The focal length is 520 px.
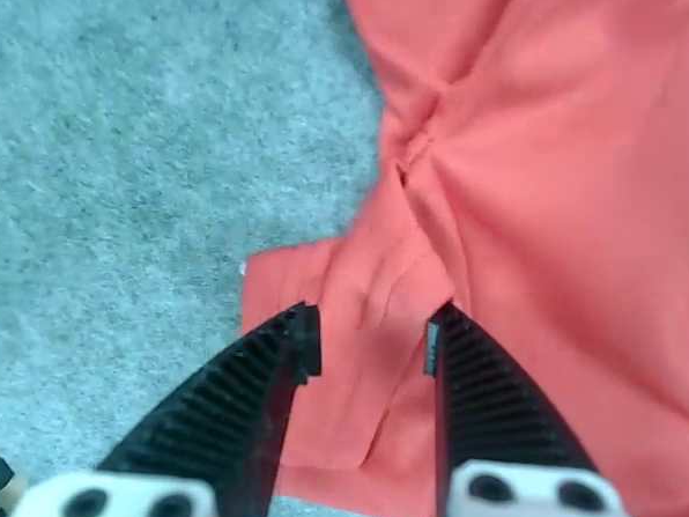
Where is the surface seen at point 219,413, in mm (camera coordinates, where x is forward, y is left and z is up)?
(95, 22, -28)

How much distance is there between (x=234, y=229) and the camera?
0.508 feet

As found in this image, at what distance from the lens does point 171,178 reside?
14.8 centimetres

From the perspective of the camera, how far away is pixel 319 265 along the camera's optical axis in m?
0.150

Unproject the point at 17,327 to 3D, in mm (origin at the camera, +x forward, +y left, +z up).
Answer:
(184, 113, -24)

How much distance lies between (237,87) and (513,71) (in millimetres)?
67

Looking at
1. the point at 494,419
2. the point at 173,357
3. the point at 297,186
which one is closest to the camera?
the point at 494,419

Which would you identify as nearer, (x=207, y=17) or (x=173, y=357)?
(x=207, y=17)

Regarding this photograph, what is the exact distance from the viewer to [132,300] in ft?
0.565

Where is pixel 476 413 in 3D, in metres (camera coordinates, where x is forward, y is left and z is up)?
(0.094, -0.024, -0.028)

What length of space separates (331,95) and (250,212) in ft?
0.136

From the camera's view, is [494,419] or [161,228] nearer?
[494,419]

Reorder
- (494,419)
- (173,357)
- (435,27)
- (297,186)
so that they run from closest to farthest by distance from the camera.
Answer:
(494,419) < (435,27) < (297,186) < (173,357)

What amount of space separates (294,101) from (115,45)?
46 millimetres

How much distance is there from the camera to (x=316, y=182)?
0.472 ft

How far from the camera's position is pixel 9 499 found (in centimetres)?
23.9

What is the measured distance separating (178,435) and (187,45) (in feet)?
0.300

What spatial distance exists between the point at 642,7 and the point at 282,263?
107 mm

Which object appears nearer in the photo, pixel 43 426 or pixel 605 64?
pixel 605 64

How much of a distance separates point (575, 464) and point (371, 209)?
0.253 feet

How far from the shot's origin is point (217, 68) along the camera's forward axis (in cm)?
13.1

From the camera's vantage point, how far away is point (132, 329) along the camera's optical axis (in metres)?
0.179

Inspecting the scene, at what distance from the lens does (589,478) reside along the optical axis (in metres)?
0.078
